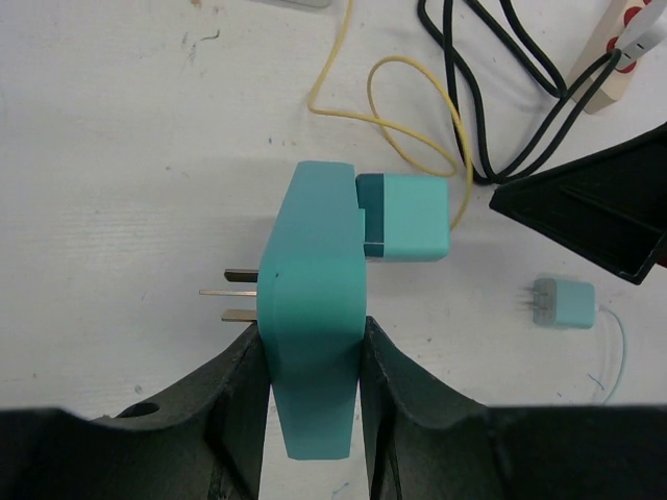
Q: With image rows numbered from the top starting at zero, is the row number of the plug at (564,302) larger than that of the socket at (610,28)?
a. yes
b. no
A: a. yes
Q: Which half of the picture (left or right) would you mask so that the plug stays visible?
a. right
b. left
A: b. left
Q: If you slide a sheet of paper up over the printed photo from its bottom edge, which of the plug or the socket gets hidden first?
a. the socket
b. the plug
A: b. the plug
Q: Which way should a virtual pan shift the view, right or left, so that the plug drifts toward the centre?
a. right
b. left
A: a. right
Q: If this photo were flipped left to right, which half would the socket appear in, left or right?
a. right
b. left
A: b. left
